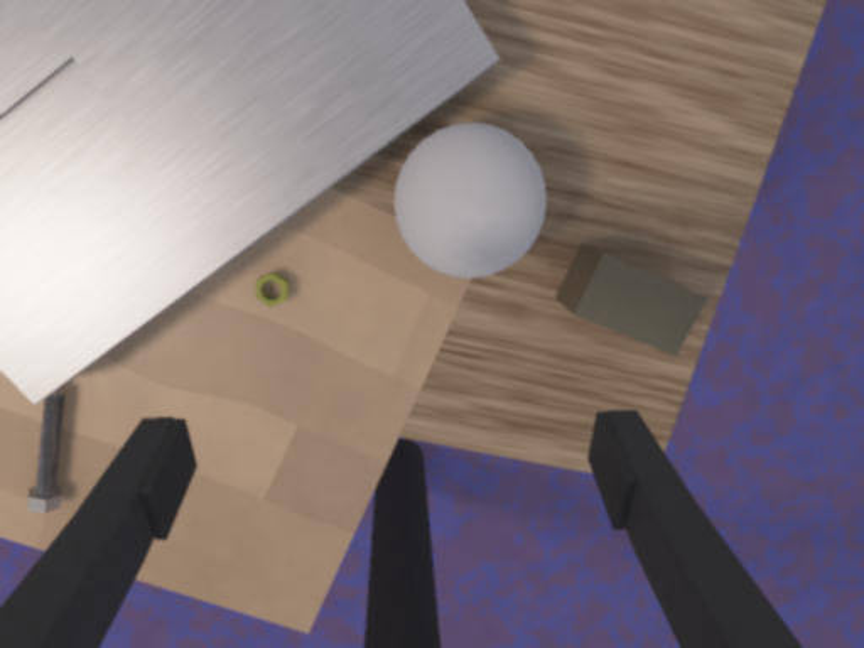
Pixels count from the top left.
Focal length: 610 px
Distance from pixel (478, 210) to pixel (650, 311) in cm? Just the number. 9
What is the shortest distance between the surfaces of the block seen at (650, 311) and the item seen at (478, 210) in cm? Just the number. 3
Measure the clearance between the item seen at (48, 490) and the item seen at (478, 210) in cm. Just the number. 16
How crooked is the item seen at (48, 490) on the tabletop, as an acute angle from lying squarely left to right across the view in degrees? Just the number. 76
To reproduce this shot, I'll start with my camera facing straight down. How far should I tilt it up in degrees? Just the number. 16
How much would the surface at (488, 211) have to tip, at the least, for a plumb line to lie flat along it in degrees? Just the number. 82
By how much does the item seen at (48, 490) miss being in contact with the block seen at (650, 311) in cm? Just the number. 22
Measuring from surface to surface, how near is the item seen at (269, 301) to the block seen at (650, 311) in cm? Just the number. 12
